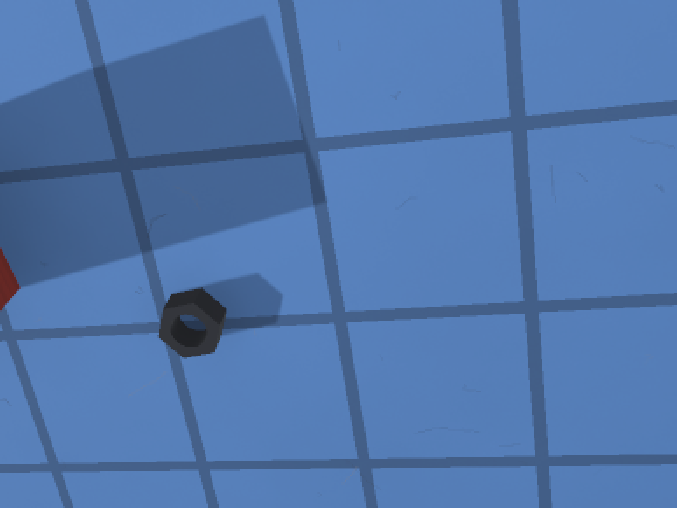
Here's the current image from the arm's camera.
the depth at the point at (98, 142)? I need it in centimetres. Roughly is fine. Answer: 22
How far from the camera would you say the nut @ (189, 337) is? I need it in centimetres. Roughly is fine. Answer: 24
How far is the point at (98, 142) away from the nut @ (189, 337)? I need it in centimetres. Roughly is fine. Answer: 6
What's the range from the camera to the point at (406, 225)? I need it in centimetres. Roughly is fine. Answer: 22
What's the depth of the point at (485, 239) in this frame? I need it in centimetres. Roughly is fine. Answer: 22
